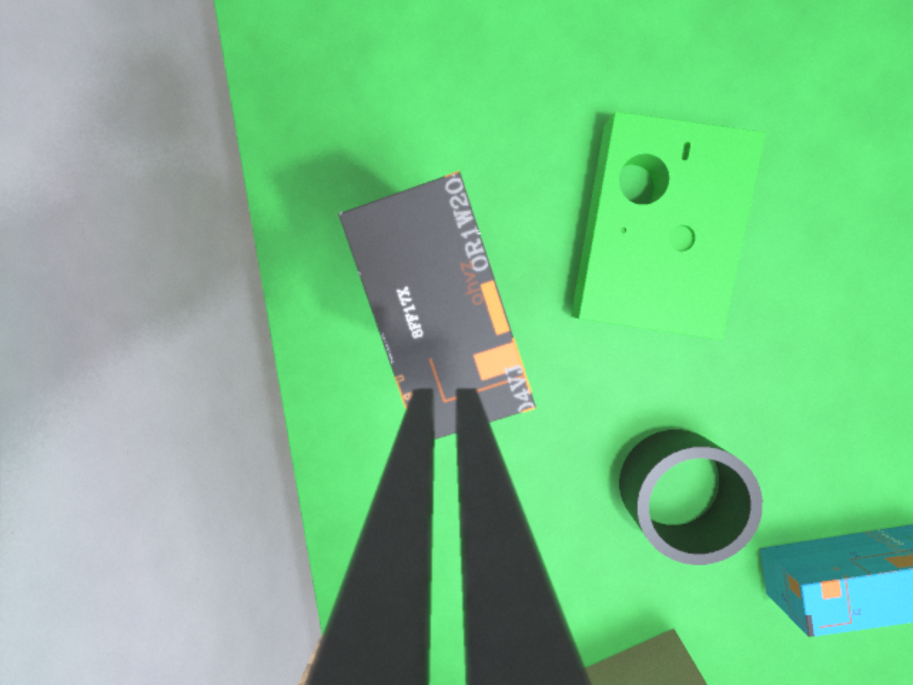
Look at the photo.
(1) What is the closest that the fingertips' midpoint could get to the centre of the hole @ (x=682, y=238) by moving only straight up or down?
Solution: 18 centimeters.
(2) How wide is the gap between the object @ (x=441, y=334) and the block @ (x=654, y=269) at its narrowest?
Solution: 6 centimeters.
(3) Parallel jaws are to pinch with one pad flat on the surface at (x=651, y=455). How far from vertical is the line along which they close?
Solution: 90 degrees.
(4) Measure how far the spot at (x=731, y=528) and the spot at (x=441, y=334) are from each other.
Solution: 34 centimeters.
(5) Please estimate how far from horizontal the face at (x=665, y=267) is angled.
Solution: 0 degrees.
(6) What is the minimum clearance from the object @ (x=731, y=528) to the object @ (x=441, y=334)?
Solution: 14 centimeters.
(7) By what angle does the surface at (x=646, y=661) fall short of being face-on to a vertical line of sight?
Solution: 90 degrees.
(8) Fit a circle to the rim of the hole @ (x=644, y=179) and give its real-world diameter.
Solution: 4 centimeters.
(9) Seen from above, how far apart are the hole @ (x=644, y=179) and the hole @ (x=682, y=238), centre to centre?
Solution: 5 centimeters.
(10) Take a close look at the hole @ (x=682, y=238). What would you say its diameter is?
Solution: 2 centimeters.
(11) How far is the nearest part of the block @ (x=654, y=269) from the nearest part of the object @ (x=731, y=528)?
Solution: 8 centimeters.
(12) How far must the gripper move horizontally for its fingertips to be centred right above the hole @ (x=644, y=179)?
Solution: 17 centimeters.
